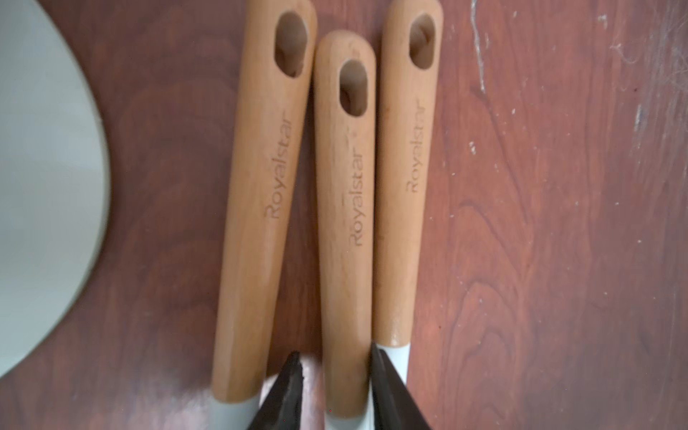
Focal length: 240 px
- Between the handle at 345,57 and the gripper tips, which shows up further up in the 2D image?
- the handle at 345,57
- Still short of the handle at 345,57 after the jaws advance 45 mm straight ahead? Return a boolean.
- false
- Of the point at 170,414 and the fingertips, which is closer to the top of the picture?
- the fingertips
